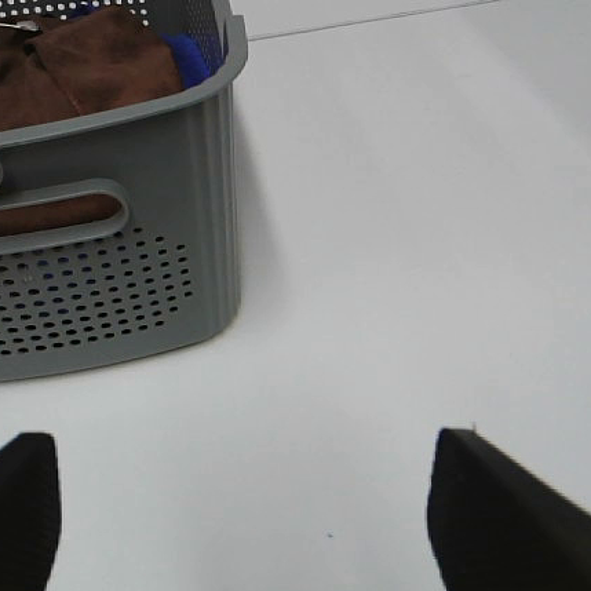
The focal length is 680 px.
[INFO] the grey basket at <66, 281> side relative to gripper (left/right): Left.
[INFO] tool-frame up/down offset to the towel at <37, 75>: Up by 2.0 inches.
[INFO] the towel at <37, 75> left-right relation to gripper: Left.
[INFO] end effector approach offset of the grey basket at <66, 281>: 9.7 inches.
